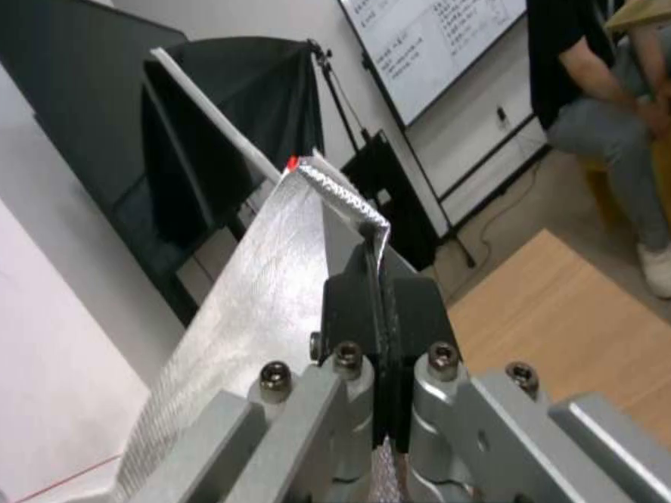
**Question:** Tell me if the spot at (x=520, y=76) is farther away than the spot at (x=302, y=95).
A. Yes B. No
**Answer:** A

**Question:** Less than 130 centimeters from the camera: is that where the spot at (x=62, y=300) is?
A. No B. Yes
**Answer:** B

**Question:** What is the direct line distance between the spot at (x=514, y=200) and the spot at (x=302, y=95)?
A. 183 centimeters B. 651 centimeters C. 345 centimeters D. 97 centimeters
**Answer:** A

**Question:** Tell me if the spot at (x=109, y=153) is nearer to the camera than 40 centimeters.
A. No B. Yes
**Answer:** A

**Question:** Distance of the spot at (x=469, y=180) from the lens?
A. 269 centimeters B. 519 centimeters
**Answer:** A

**Question:** Find the real distance, not the image one, between the spot at (x=62, y=300) and the spot at (x=275, y=4).
A. 109 centimeters B. 204 centimeters C. 58 centimeters
**Answer:** B

**Question:** Depth to the spot at (x=275, y=4), please.
A. 143 centimeters B. 236 centimeters
**Answer:** B

**Question:** From the camera's point of view, is the spot at (x=514, y=200) more than 500 centimeters away?
A. Yes B. No
**Answer:** B

